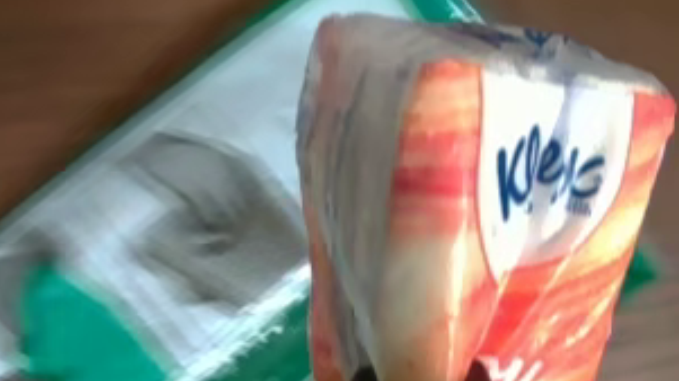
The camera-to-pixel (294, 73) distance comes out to 0.21 m.
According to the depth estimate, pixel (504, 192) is 0.08 m from the camera.
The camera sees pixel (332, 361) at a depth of 0.10 m.
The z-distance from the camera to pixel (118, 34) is 0.21 m.
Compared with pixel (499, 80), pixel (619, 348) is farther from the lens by 0.17 m.
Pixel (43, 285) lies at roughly 0.20 m from the camera.
